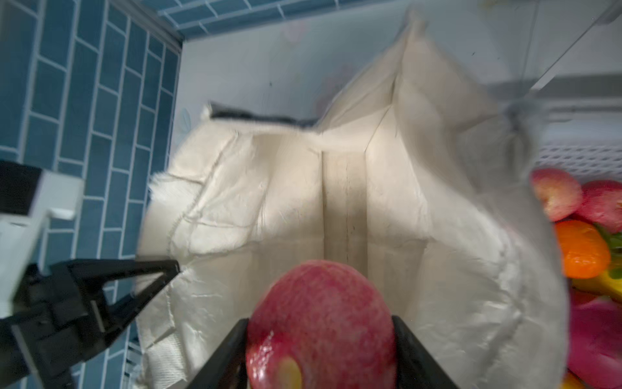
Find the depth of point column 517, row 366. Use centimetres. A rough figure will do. Approximately 13 centimetres.
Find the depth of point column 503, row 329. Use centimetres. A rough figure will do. Approximately 15 centimetres.
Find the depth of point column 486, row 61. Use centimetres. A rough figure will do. Approximately 34 centimetres.
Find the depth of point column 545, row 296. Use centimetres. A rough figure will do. Approximately 13 centimetres.
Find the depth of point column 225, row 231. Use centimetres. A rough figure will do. Approximately 26 centimetres.
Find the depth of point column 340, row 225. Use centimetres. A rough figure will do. Approximately 39 centimetres.
